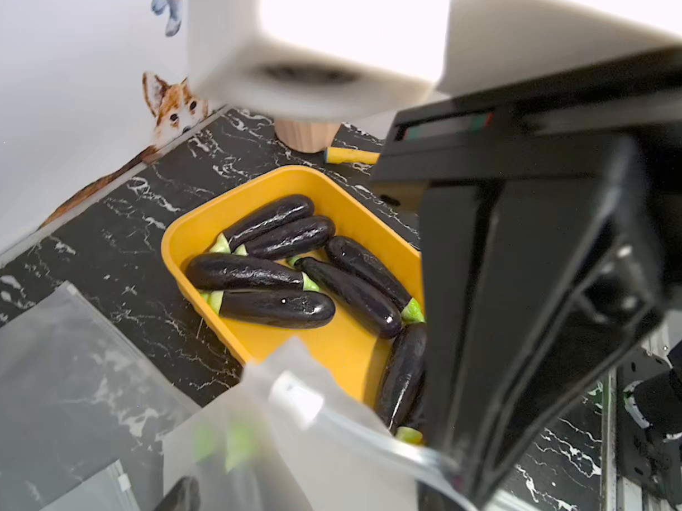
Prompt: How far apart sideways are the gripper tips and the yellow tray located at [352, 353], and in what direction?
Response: Right by 4.7 centimetres

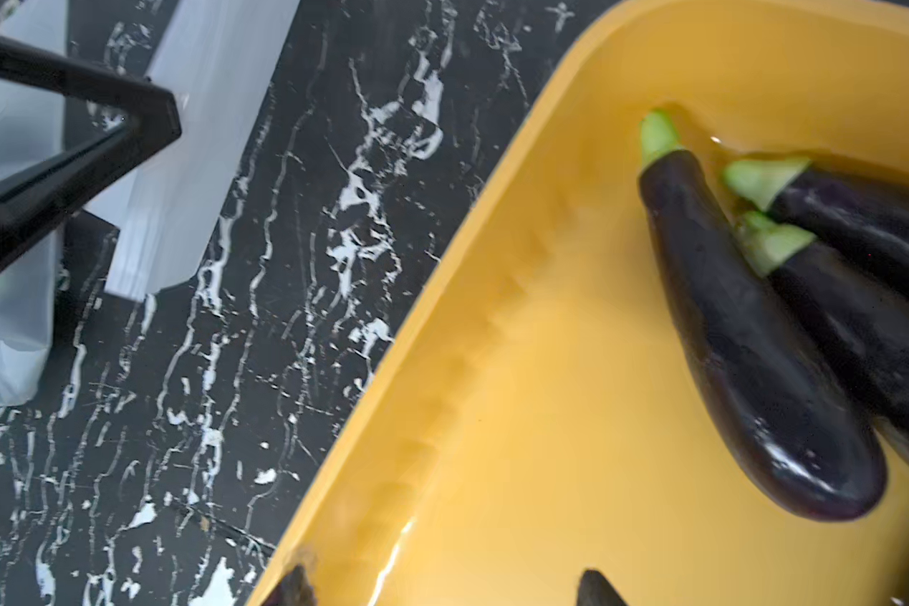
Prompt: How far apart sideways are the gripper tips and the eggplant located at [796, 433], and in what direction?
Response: Right by 11.3 centimetres

